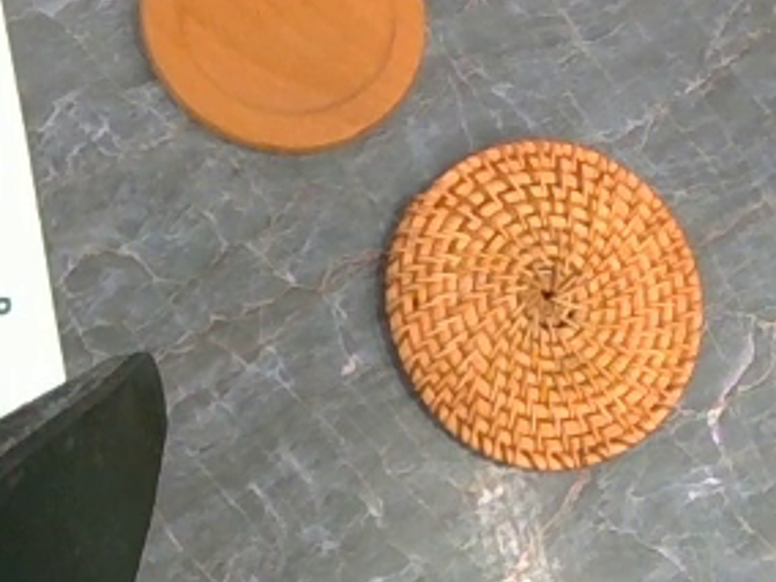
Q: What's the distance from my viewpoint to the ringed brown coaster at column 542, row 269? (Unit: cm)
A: 38.4
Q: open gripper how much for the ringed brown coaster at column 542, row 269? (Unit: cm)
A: 10.6
